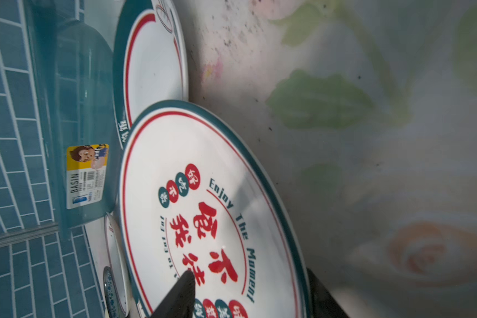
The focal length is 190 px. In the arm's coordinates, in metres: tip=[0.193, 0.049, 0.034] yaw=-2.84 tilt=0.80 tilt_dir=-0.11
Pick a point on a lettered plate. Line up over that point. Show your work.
Lettered plate: pixel (205, 219)
Going straight down, the gripper lands at: (259, 263)
Offset right in the picture ≈ -0.052 m
Offset up in the picture ≈ 0.009 m
Picture right, in the arm's axes = (cos(yaw), sin(yaw)) = (cos(-2.84), sin(-2.84)) = (-0.955, -0.297)
Picture up, in the arm's axes = (-sin(yaw), cos(yaw)) = (0.297, -0.955)
Move = offset right × picture right + offset up × picture up = -0.052 × (-0.955, -0.297) + 0.009 × (0.297, -0.955) = (0.052, 0.007) m
New position = tip + move = (0.193, 0.049) + (0.052, 0.007) = (0.245, 0.056) m
Length of the move = √(0.052² + 0.007²) = 0.052 m
Already lined up (within 0.02 m)? 0.052 ≥ 0.02, so no
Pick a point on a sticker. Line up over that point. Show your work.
Sticker: pixel (85, 157)
Going straight down, the gripper lands at: (259, 263)
Offset right in the picture ≈ -0.310 m
Offset up in the picture ≈ 0.035 m
Picture right, in the arm's axes = (cos(yaw), sin(yaw)) = (cos(-2.84), sin(-2.84)) = (-0.955, -0.297)
Picture up, in the arm's axes = (-sin(yaw), cos(yaw)) = (0.297, -0.955)
Move = offset right × picture right + offset up × picture up = -0.310 × (-0.955, -0.297) + 0.035 × (0.297, -0.955) = (0.306, 0.059) m
New position = tip + move = (0.193, 0.049) + (0.306, 0.059) = (0.499, 0.108) m
Length of the move = √(0.306² + 0.059²) = 0.312 m
Already lined up (within 0.02 m)? 0.312 ≥ 0.02, so no
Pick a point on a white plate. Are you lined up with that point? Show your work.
White plate: pixel (113, 236)
Going straight down, the gripper lands at: (259, 263)
Offset right in the picture ≈ -0.401 m
Offset up in the picture ≈ -0.136 m, ignoring height (the point only appears above the landing spot because of the viewpoint)
Picture right, in the arm's axes = (cos(yaw), sin(yaw)) = (cos(-2.84), sin(-2.84)) = (-0.955, -0.297)
Picture up, in the arm's axes = (-sin(yaw), cos(yaw)) = (0.297, -0.955)
Move = offset right × picture right + offset up × picture up = -0.401 × (-0.955, -0.297) + (-0.136) × (0.297, -0.955) = (0.343, 0.249) m
New position = tip + move = (0.193, 0.049) + (0.343, 0.249) = (0.536, 0.298) m
Length of the move = √(0.343² + 0.249²) = 0.424 m
Lined up (within 0.02 m)? 0.424 ≥ 0.02, so no
